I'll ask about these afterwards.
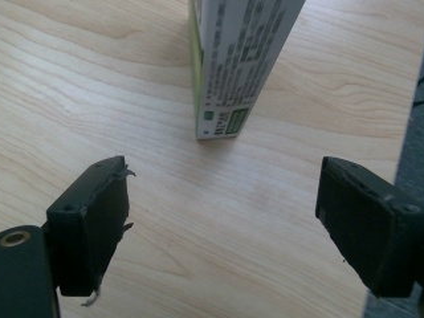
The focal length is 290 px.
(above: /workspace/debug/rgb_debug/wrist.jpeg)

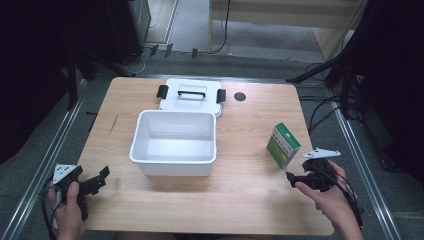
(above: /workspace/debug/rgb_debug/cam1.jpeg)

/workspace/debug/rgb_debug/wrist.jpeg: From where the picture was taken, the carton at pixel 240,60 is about 4 inches away.
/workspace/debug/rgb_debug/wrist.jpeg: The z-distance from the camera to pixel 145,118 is 7 inches.
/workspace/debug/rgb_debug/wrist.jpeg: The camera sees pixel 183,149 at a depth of 7 inches.
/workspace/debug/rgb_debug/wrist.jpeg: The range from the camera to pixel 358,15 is 9 inches.
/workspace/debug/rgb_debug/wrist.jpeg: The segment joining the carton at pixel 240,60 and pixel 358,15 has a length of 7 inches.
